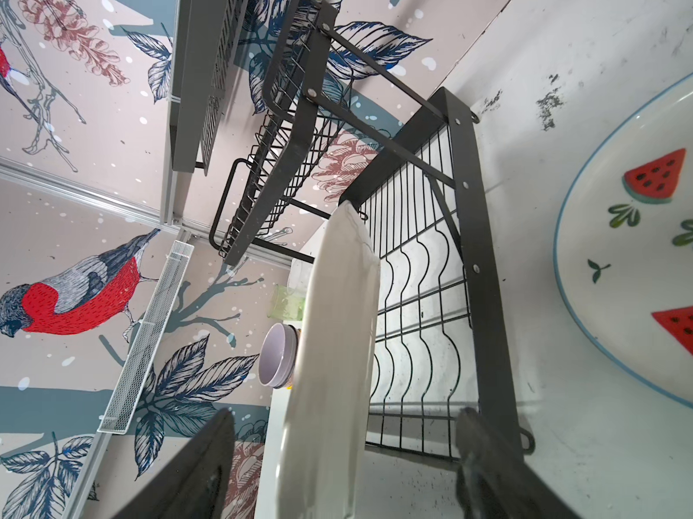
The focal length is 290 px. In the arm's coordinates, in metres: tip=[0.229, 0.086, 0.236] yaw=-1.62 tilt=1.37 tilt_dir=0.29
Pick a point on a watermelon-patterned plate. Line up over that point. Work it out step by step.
Watermelon-patterned plate: pixel (660, 231)
Spot straight below the gripper: (648, 466)
Gap right in the image ≈ 0.081 m
Gap up in the image ≈ 0.114 m
Image right, in the arm's axes = (cos(yaw), sin(yaw)) = (cos(-1.62), sin(-1.62)) = (-0.049, -0.999)
Image up, in the arm's axes = (-sin(yaw), cos(yaw)) = (0.999, -0.049)
Move = gap right · image right + gap up · image up = 0.081 · (-0.049, -0.999) + 0.114 · (0.999, -0.049) = (0.110, -0.087) m
New position = tip + move = (0.229, 0.086) + (0.110, -0.087) = (0.339, -0.001) m
Distance to move = √(0.110² + (-0.087)²) = 0.140 m
Already lined up (within 0.02 m)? 0.140 ≥ 0.02, so no
